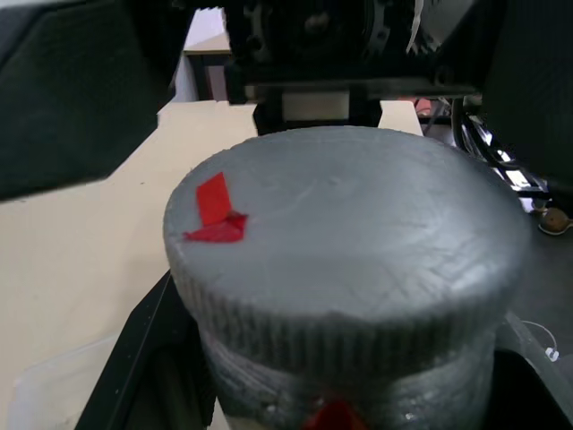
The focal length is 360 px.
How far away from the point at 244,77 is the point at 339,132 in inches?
1.69

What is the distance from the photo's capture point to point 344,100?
0.104 m

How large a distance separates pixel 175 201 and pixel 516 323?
0.067 m

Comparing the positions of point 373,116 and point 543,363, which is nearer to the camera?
point 543,363

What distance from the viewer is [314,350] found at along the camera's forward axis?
49mm

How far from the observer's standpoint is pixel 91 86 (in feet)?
0.188

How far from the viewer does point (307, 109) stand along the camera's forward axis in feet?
0.351

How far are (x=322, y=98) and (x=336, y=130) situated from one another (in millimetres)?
35

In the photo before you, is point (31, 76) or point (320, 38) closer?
point (31, 76)

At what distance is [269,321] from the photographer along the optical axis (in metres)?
0.049

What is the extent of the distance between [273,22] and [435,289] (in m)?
0.082

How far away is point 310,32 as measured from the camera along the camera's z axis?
0.096m

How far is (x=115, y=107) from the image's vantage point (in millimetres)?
63

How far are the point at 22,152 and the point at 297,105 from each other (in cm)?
7.5

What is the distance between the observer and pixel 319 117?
0.108 metres

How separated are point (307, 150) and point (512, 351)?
0.051 m

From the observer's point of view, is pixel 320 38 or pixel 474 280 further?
pixel 320 38

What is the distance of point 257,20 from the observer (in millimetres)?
94

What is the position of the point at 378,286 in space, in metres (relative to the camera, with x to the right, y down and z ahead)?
(0.013, 0.010, 0.050)

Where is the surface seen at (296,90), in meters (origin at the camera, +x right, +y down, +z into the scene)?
(0.002, -0.036, 0.103)

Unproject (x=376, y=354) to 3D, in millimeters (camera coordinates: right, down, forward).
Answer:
(12, 19, 48)
